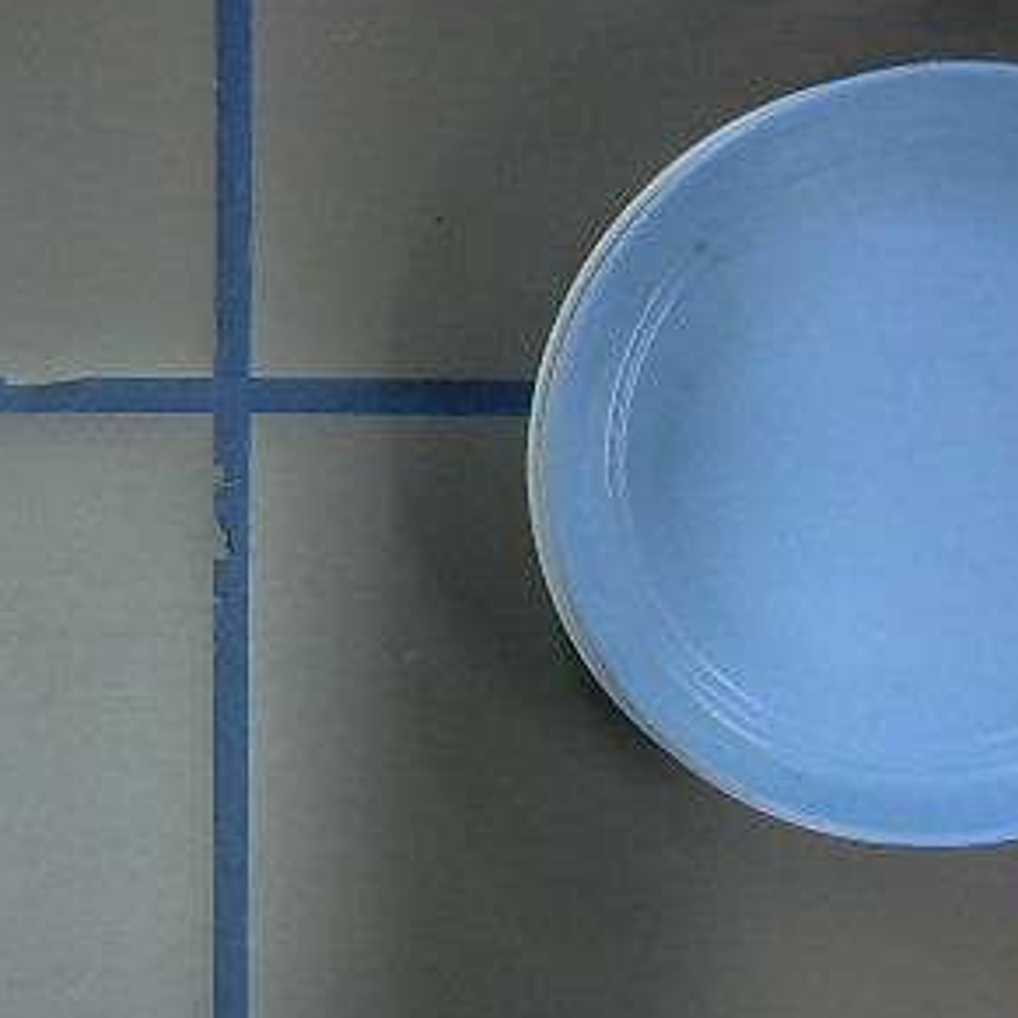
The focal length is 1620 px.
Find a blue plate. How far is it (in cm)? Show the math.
Location: (942, 435)
Edge pixels: (942, 64), (942, 841)
Apparent size = 841 - 64 = 777 px
True size ≈ 20.4 cm
Distance = focal length × true size / apparent size = 1620 × 20.4 / 777 = 42.5 cm
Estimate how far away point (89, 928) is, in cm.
48.2
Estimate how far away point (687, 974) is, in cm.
48.3
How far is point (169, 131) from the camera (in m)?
0.452
